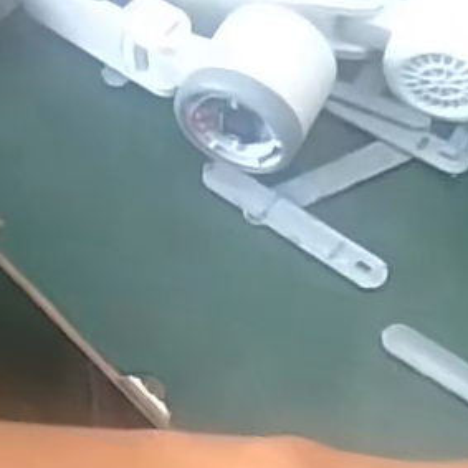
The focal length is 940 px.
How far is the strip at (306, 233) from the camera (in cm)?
42.2
